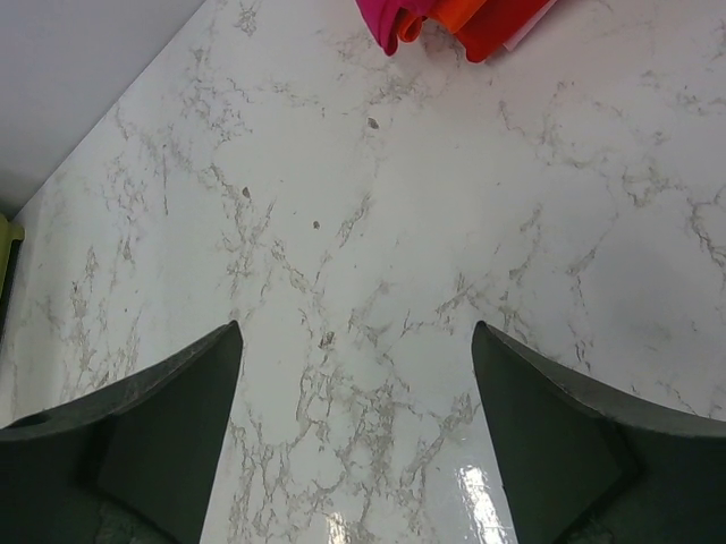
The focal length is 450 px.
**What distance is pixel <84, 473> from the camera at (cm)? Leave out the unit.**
6.6

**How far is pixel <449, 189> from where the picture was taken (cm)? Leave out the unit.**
25.5

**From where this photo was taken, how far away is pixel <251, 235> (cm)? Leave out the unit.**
35.3

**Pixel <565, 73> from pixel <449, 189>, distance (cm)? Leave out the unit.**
8.5

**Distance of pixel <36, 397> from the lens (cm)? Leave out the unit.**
50.6

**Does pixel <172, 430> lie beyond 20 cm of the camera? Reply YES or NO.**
NO

